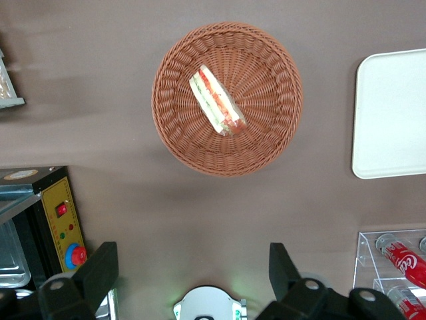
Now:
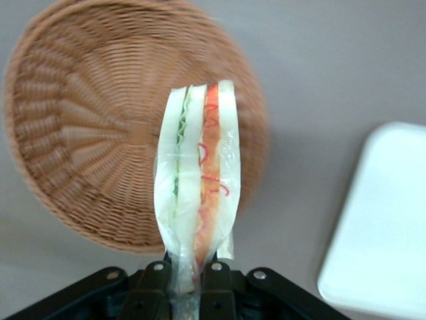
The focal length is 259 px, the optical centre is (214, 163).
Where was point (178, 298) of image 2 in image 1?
moved
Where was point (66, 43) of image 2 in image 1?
[178, 60]
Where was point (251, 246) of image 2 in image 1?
[305, 156]
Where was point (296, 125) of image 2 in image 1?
[315, 73]
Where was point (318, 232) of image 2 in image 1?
[344, 135]
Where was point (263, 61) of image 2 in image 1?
[288, 41]
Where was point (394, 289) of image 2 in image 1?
[400, 159]
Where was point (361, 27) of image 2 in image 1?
[338, 7]
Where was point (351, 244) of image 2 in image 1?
[366, 137]
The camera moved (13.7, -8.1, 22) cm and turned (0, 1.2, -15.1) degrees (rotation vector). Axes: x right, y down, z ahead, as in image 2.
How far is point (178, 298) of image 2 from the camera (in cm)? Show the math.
Match in image 1: it moved, so can't triangulate
Depth ≈ 11.9 cm
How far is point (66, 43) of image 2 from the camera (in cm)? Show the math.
Match in image 1: (178, 60)
Lens distortion: small
With the camera's turn undone = (178, 60) rotated by (0, -1.2, 15.1) degrees = (201, 53)
Disparity in x = 201 − 66 = 135 px
Pixels from centre = 201 − 214 = -13 px
Depth = (focal length × move right − pixels from centre × move ahead) ÷ disparity = (259 × 13.7 − (-13) × 22) ÷ 135 = (3548.3 − (-286)) ÷ 135 = 3834.3 ÷ 135 = 28.4 cm
